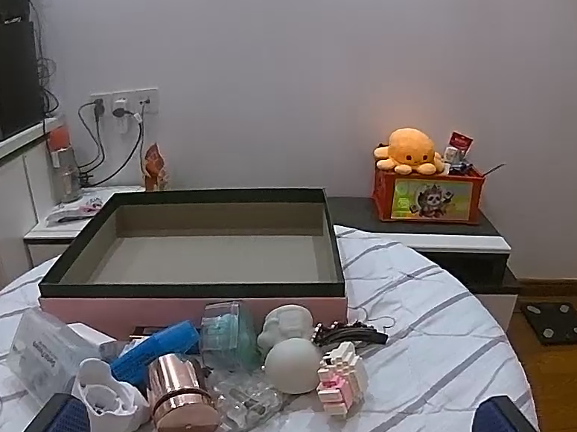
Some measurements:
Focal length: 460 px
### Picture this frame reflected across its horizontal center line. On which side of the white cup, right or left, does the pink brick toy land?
right

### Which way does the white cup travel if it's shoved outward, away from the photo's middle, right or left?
left

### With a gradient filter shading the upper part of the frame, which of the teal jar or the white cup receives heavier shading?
the teal jar

